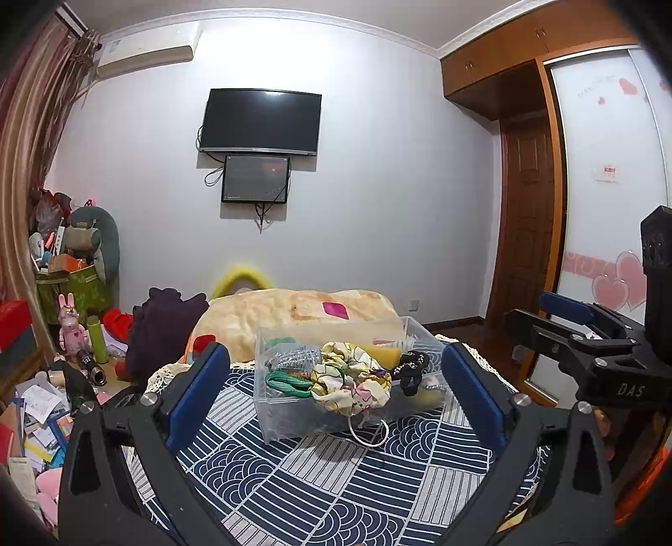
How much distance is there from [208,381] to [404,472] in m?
0.235

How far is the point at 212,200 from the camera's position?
1.388 m

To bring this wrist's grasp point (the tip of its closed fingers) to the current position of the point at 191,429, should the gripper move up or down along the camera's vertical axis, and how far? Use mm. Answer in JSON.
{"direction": "down", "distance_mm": 24}

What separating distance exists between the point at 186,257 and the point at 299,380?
4.839ft

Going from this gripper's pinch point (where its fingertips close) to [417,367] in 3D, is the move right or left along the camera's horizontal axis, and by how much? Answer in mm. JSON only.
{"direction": "right", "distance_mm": 93}

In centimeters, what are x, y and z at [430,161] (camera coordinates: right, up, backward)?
(71.4, 84.6, -175.4)

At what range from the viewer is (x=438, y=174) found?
1.801 metres

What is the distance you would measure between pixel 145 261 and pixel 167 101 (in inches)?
41.44

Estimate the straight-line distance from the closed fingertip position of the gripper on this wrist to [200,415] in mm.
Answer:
77

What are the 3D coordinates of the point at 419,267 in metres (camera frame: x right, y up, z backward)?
(0.637, 0.036, -1.923)

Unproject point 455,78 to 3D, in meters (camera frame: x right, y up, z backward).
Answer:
(0.964, 1.562, -1.487)

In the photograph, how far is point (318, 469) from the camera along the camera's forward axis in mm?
213

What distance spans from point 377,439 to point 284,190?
1410 millimetres

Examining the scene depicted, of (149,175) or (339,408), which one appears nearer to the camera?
(339,408)

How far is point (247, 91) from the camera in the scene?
1.227 meters

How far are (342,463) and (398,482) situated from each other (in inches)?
2.53

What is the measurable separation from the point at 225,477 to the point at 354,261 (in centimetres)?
160.8

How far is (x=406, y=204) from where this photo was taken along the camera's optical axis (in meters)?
1.772

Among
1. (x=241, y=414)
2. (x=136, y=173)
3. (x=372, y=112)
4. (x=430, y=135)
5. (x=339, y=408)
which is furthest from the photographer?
(x=430, y=135)

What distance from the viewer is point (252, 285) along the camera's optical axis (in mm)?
1551

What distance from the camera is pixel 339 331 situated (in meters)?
0.404

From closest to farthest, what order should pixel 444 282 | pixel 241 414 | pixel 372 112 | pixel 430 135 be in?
pixel 241 414 < pixel 372 112 < pixel 430 135 < pixel 444 282

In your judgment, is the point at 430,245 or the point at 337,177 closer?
the point at 337,177

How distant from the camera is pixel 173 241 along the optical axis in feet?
4.470

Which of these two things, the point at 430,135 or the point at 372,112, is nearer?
the point at 372,112

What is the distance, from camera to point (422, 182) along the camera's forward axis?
1.772 meters

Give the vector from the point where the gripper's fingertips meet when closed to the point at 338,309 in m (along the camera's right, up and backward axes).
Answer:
(0.006, -0.096, -0.760)
